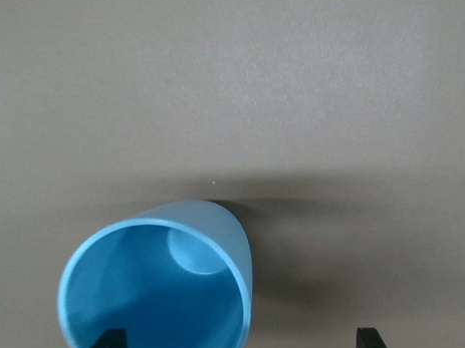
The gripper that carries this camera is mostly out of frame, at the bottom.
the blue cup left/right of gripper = left
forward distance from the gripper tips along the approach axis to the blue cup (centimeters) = 8
